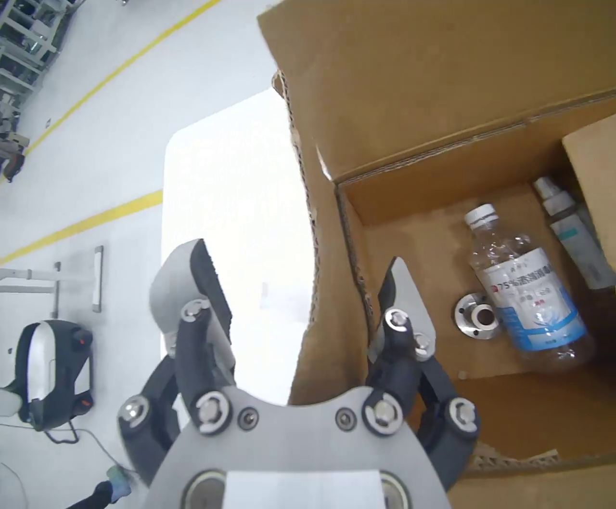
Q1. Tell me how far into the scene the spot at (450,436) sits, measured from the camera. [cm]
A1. 6.2 centimeters

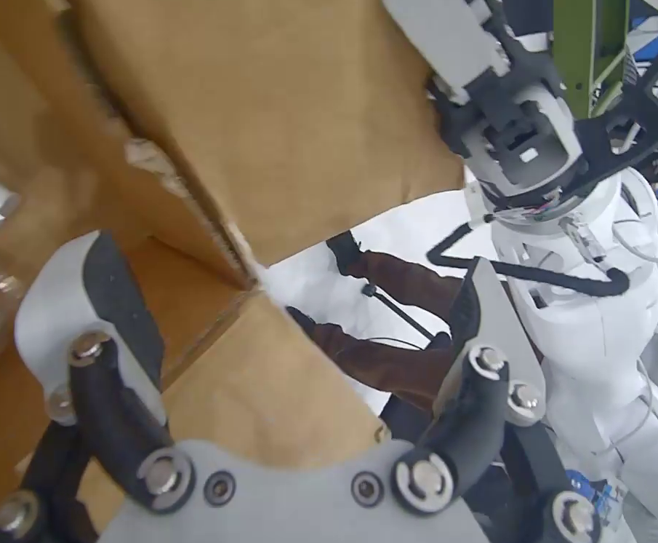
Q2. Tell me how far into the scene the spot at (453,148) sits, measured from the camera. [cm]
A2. 16.0 centimeters

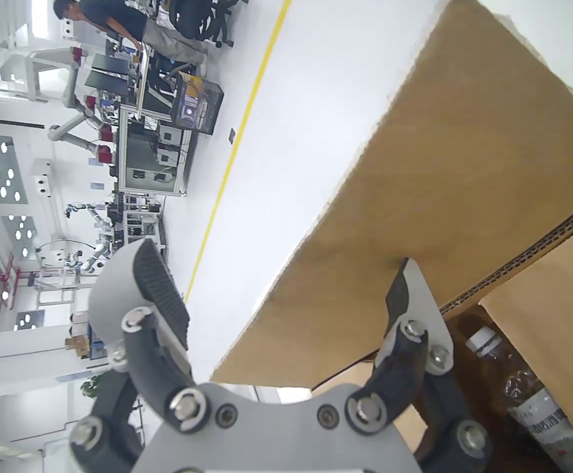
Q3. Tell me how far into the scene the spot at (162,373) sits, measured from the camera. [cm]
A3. 6.4 centimeters

